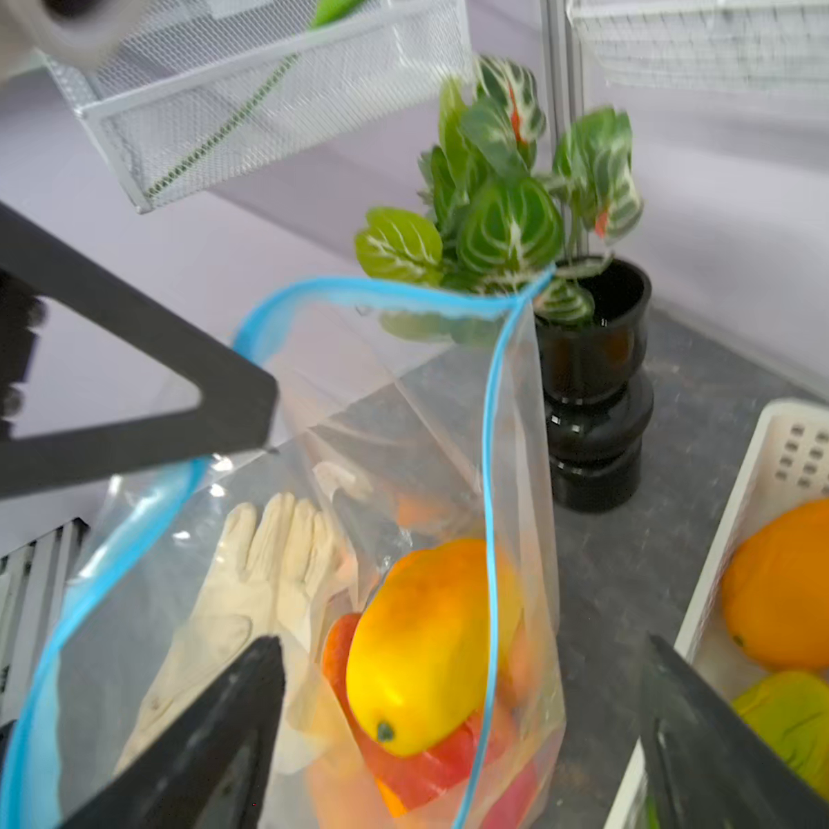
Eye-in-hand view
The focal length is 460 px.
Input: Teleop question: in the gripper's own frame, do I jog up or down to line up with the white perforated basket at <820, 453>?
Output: down
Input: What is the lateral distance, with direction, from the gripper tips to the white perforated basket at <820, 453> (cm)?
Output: 26.1 cm right
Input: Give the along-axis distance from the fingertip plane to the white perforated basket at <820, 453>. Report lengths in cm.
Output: ~22.2 cm
